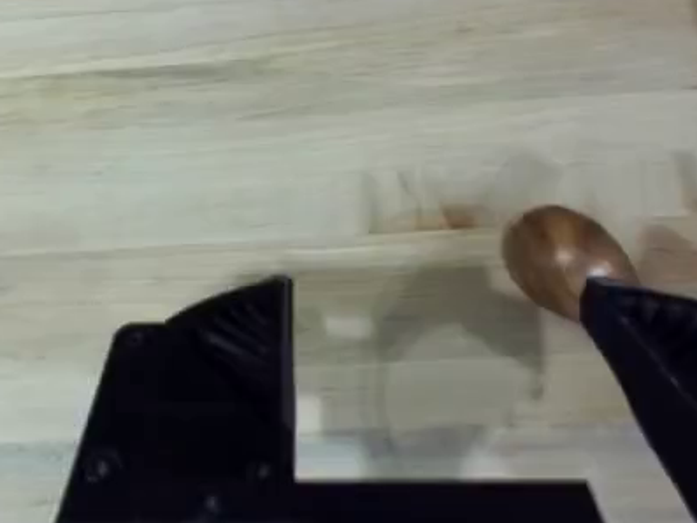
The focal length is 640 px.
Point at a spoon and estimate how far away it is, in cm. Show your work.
Location: (562, 260)
Opposite edges: (520, 289), (606, 231)
Span in the image = sqrt((606 - 520)^2 + (289 - 231)^2) = 104 px
Physical span: about 7.0 cm
Depth = focal length * physical span / span in the image = 640 * 7.0 / 104 = 43.1 cm
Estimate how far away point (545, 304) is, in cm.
44.2
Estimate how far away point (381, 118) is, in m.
0.475
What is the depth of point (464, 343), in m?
0.453
